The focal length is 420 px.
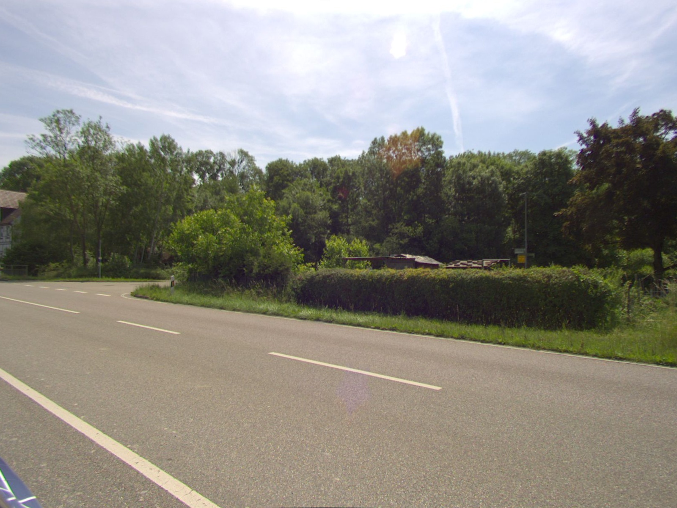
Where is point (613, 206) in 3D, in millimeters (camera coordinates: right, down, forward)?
(18174, -3033, 28354)

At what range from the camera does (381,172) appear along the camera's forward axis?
185ft

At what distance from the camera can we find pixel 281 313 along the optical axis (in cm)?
1260

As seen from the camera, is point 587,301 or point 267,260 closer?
point 587,301

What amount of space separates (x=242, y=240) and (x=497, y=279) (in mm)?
12634

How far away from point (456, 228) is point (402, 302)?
35911 mm

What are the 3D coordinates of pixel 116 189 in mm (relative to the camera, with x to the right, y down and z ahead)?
(-21008, -5961, 39421)

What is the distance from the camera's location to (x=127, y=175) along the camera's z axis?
4481 centimetres

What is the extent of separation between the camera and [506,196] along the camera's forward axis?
163ft

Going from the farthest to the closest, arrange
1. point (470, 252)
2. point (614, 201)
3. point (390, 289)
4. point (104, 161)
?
point (470, 252) > point (104, 161) > point (614, 201) > point (390, 289)

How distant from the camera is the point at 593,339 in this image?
8772 millimetres

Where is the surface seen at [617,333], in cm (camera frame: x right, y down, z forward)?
(605, 167, 931)

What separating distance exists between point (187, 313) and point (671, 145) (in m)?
31.7

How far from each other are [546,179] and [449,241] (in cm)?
1704

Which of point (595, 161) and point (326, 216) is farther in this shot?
point (326, 216)

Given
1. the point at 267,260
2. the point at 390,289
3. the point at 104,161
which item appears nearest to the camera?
the point at 390,289

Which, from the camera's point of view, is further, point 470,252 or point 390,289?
point 470,252

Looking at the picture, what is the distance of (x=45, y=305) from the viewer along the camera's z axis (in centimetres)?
1503

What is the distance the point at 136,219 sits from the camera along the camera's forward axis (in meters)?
41.5

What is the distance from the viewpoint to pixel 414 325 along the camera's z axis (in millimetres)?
10829

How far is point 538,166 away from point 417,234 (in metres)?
17.9

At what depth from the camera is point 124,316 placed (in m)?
11.9

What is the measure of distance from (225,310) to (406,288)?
6099 millimetres
